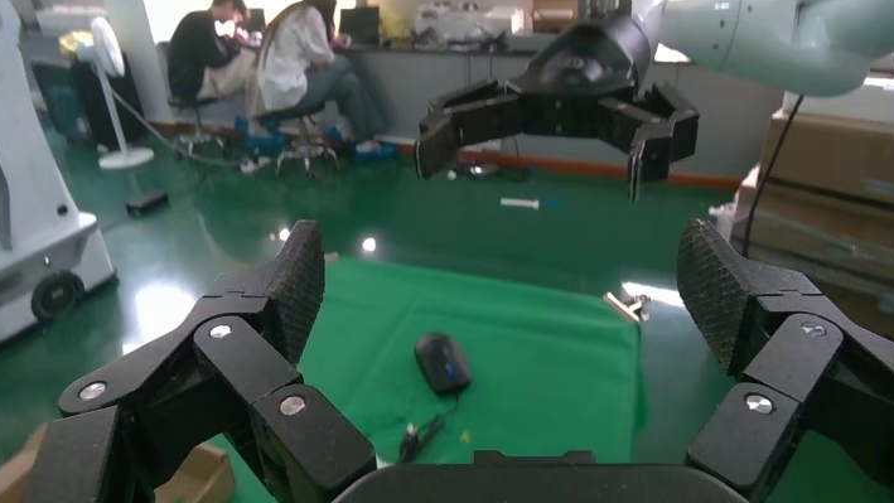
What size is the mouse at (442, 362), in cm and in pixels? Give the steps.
True span ≈ 9.0 cm
Edge pixels: (428, 333), (457, 393)
Span in the image = sqrt((457 - 428)^2 + (393 - 333)^2) = 67 px
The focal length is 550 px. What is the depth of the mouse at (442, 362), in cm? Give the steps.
Depth = focal length * true span / span in the image = 550 * 9.0 / 67 = 73.9 cm
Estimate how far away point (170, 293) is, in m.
1.98
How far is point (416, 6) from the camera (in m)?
3.21
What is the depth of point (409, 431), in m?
0.64
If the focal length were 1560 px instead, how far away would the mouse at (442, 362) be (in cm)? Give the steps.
Depth = focal length * true span / span in the image = 1560 * 9.0 / 67 = 209.6 cm
